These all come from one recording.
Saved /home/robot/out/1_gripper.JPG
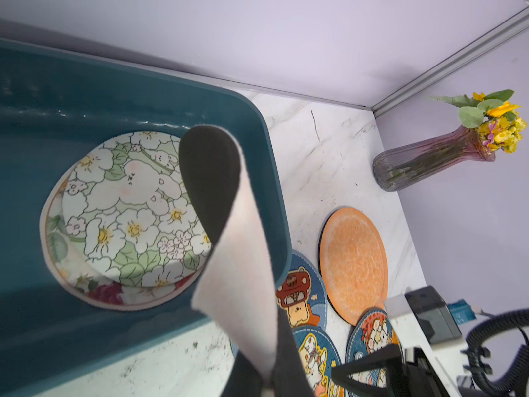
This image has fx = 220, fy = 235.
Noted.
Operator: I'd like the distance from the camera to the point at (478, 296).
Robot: Approximately 20.4 in
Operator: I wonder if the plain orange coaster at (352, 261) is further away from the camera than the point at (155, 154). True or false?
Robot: True
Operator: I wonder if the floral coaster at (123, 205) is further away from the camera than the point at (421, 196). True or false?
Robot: False
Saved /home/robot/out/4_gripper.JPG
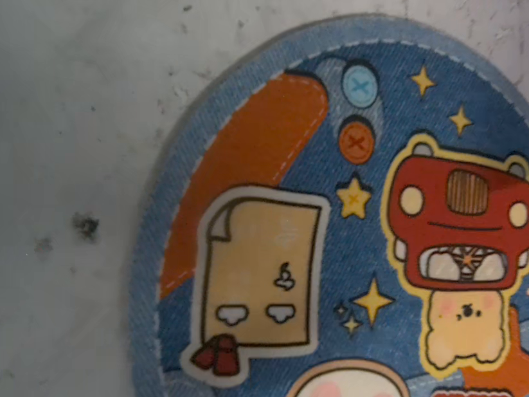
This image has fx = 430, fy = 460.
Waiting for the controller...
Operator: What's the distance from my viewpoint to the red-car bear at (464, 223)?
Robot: Approximately 6.0 in
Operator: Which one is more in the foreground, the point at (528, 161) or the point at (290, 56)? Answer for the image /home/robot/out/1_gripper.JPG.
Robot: The point at (290, 56)
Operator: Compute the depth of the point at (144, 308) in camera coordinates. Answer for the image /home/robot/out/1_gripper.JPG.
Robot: Approximately 9.4 in
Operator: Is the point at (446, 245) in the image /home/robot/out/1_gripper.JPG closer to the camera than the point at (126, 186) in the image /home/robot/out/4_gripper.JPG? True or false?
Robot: False
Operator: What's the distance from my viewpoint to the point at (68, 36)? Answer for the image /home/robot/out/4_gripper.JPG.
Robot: Approximately 4.9 in
